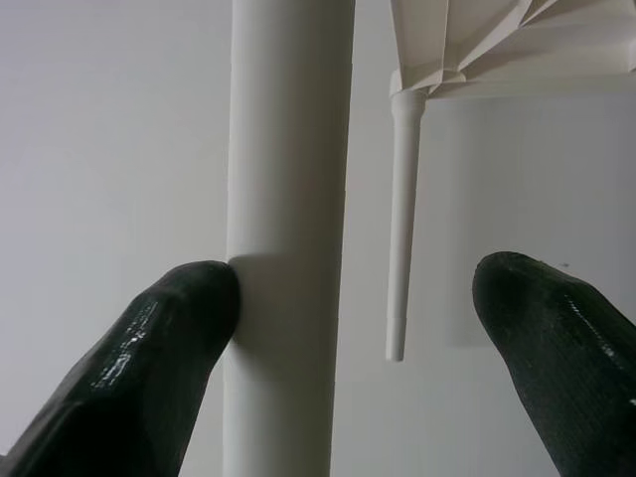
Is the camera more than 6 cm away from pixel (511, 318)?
Yes.
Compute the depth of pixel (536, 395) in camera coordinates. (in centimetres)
7.6
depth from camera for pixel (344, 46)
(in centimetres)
9.3
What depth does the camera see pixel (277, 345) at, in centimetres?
9.1
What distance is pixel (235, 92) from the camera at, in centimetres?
9.5
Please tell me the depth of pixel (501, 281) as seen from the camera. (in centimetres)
9.1
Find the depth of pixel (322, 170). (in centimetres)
9.2
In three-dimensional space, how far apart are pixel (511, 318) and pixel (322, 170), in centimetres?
5.3
